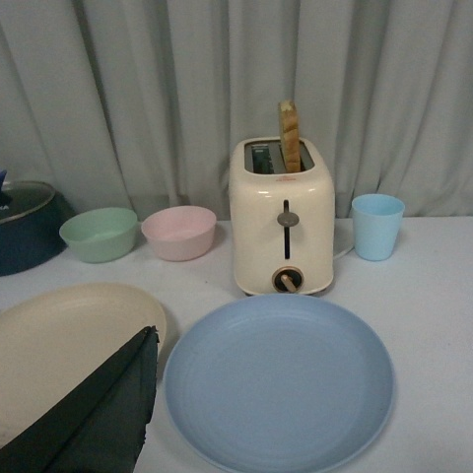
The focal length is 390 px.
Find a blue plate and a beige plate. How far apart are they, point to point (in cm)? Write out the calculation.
Blue plate: at (279, 384), depth: about 40.4 cm
Beige plate: at (47, 361), depth: about 43.4 cm
Gap in the image plane: about 25.8 cm
Depth gap = 43.4 - 40.4 = 3.0 cm
Straight-line distance = sqrt(gap in the image plane^2 + depth gap^2) = sqrt(25.8^2 + 3.0^2) = 26.0 cm
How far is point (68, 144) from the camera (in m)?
0.63
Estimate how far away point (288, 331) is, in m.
0.47
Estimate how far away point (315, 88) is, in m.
0.57
